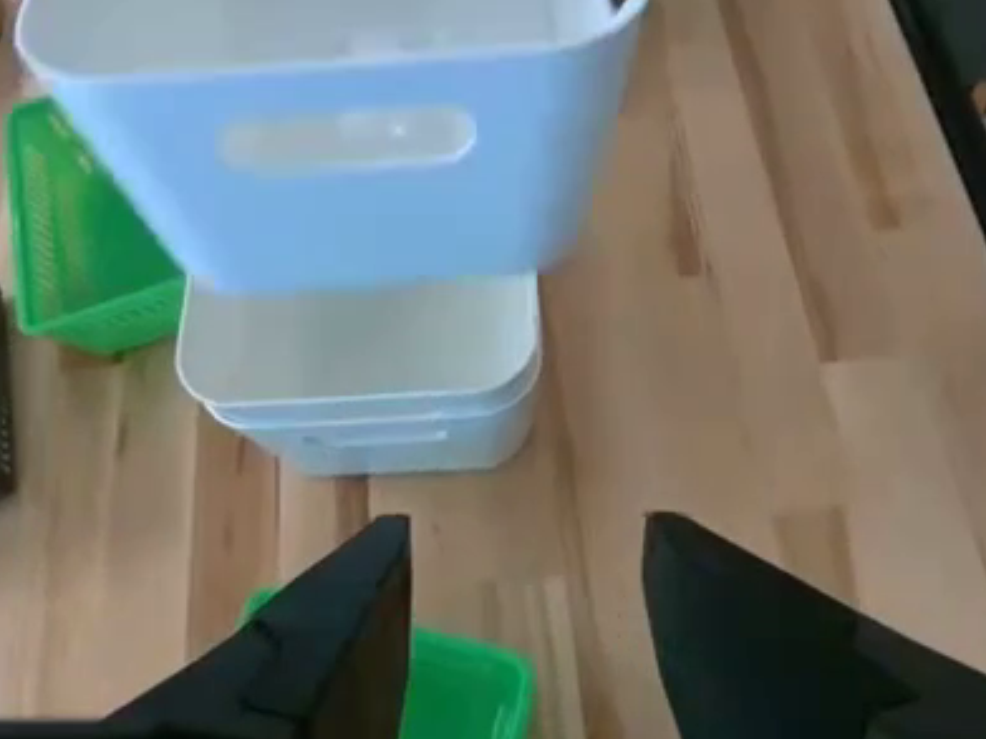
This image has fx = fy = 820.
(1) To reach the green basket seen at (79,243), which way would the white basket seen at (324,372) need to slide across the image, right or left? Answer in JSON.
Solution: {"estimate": "left"}
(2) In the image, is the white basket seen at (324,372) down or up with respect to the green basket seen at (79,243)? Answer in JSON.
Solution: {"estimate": "down"}
